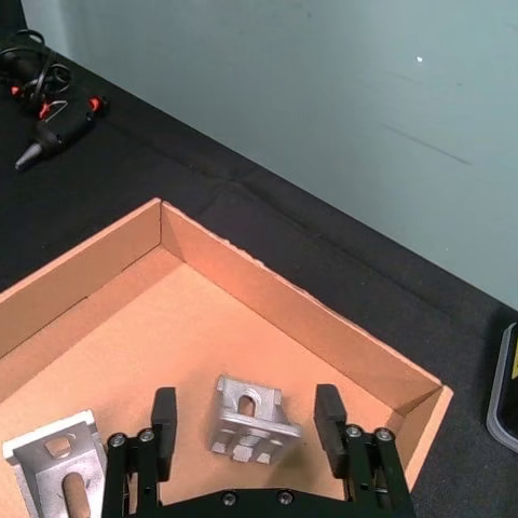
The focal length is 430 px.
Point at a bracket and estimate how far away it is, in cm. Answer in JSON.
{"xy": [246, 419], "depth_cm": 18.1}
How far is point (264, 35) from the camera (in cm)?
61.4
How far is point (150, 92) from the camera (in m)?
0.850
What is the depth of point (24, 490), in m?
0.169
